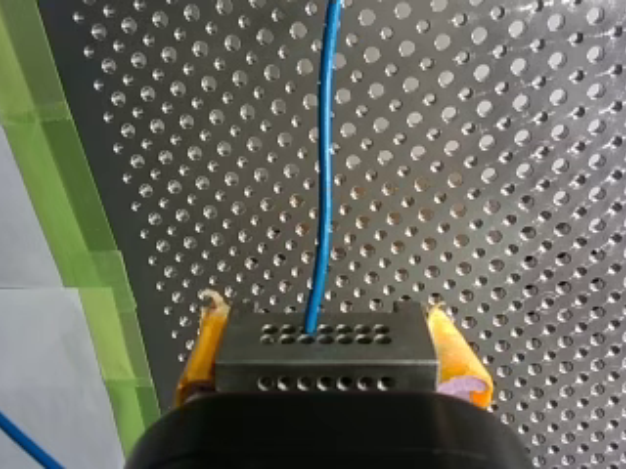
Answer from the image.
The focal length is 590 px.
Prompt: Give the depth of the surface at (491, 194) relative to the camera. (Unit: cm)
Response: About 36.1 cm.

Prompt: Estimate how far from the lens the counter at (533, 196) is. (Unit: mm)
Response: Roughly 358 mm.

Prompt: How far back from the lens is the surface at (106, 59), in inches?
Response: It's 14.4 in away.

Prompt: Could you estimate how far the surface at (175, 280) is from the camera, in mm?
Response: Roughly 415 mm from the viewpoint.

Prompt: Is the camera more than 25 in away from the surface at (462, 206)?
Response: No

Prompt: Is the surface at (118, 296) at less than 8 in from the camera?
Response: No

